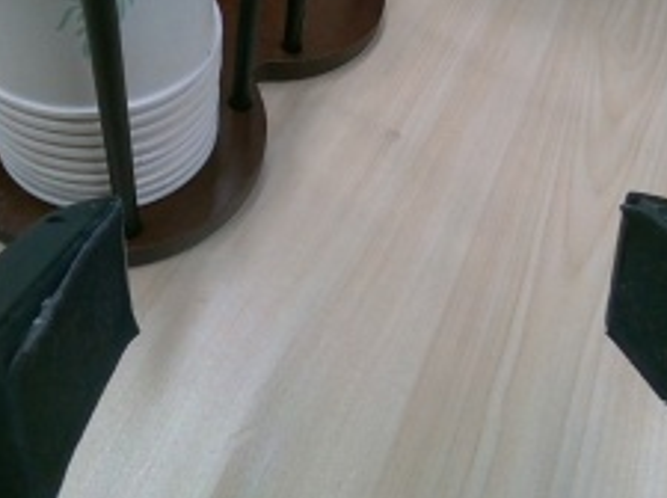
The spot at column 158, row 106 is 2in above the table.
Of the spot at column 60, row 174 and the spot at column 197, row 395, the spot at column 60, row 174 is higher.
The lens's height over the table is 7in.
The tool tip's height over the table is 4in.
